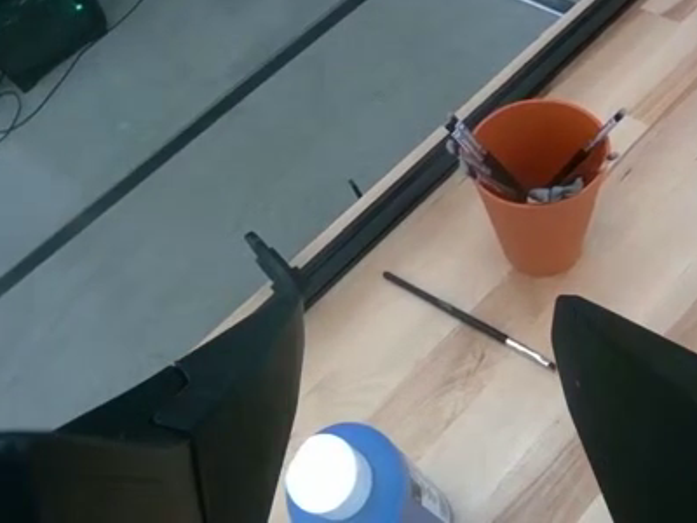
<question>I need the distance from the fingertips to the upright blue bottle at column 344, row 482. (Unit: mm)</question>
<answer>119 millimeters.</answer>
